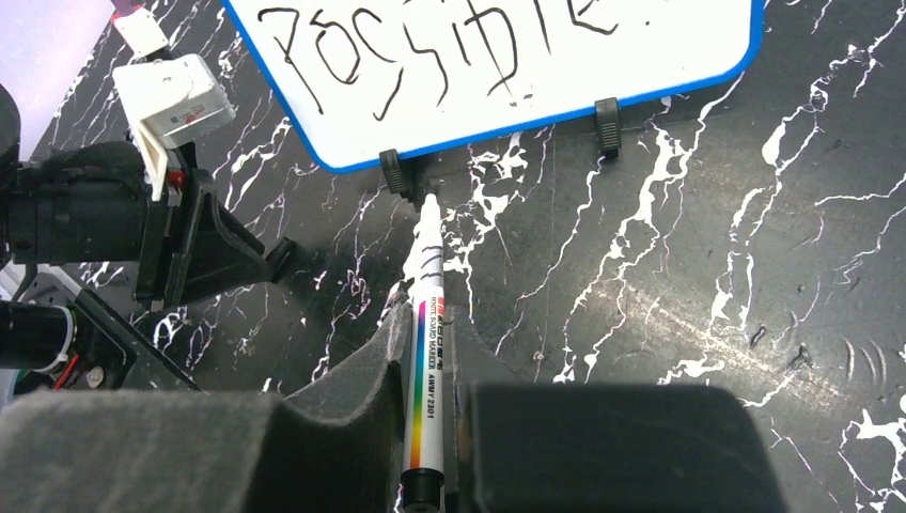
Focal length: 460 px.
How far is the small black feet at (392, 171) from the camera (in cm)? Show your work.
True size: about 3.5 cm
Opposite edges: (384, 150), (402, 197)
Size in the image = sqrt((402 - 384)^2 + (197 - 150)^2) = 50 px
Depth = focal length * true size / size in the image = 460 * 3.5 / 50 = 32.2 cm
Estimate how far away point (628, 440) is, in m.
0.032
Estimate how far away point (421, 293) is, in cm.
15.2
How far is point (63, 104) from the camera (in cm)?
58.7
